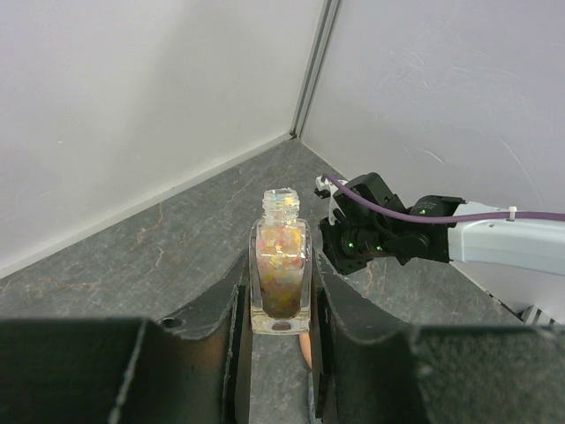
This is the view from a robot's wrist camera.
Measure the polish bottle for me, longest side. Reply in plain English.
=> About 5.0 cm, I think.
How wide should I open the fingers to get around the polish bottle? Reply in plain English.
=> Close to 2.0 cm.
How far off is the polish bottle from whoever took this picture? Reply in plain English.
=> The depth is 11.3 cm.
